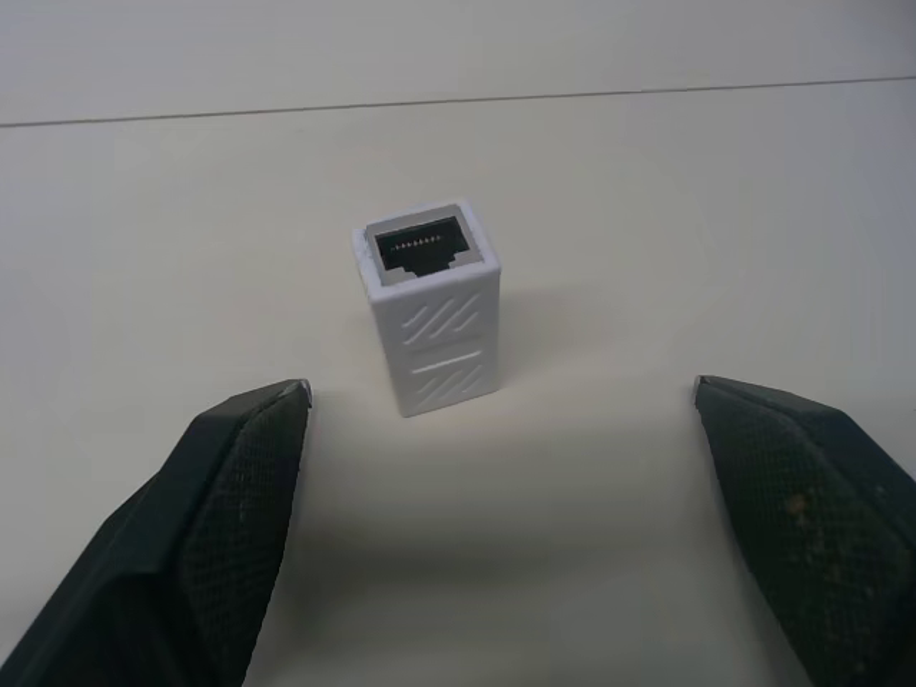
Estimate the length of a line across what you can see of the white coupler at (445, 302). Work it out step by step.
Actual span ≈ 2.0 cm
Opposite edges: (376, 323), (498, 288)
Apparent span = √((498 - 376)² + (323 - 288)²) = 127 px
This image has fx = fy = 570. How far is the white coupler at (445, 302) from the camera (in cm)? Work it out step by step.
Distance from the camera = focal length · actual span / apparent span = 570 · 2.0 / 127 = 9.0 cm
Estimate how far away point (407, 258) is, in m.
0.09
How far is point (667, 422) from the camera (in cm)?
10.5
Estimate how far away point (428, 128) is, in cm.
16.4
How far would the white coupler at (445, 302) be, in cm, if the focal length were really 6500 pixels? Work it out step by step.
Distance from the camera = focal length · actual span / apparent span = 6500 · 2.0 / 127 = 102.4 cm
